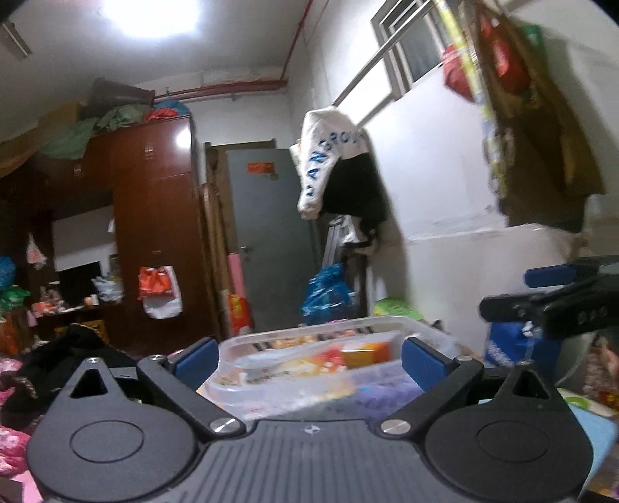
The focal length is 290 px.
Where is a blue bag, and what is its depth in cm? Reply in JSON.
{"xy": [327, 303], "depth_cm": 173.9}
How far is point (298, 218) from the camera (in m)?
2.92
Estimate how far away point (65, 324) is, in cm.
203.1
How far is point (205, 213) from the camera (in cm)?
268.4
